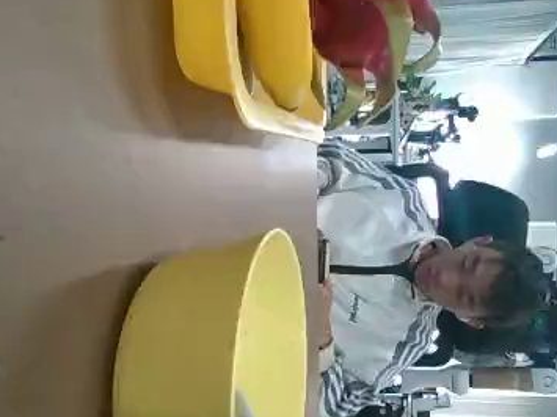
Guess how far the person near (399, 279) is from the lens.
=> about 1.310 metres
Which is the far one, the point at (531, 135) or the point at (11, 312)?
=> the point at (531, 135)
i need the depth for the point at (446, 334)
=> about 1.424 metres
Tell which is farther away: the point at (0, 308) or the point at (300, 25).
=> the point at (300, 25)
is the point at (228, 181) more distant from the lens than the point at (545, 118)
Reply YES or NO.
=> NO
